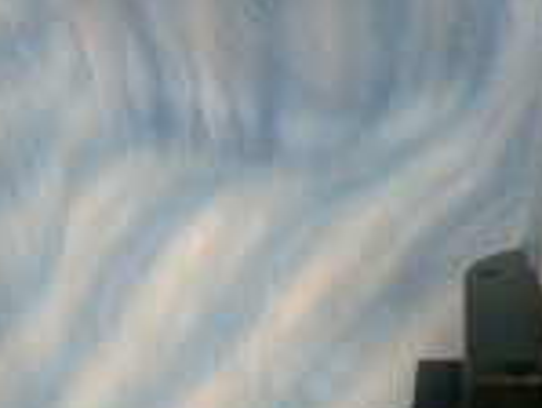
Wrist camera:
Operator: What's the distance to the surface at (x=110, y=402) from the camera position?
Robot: 15.2 cm
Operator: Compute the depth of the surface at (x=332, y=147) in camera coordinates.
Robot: 16.0 cm
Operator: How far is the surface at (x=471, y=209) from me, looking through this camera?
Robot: 14.4 cm
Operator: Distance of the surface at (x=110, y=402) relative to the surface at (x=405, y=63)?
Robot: 8.5 cm
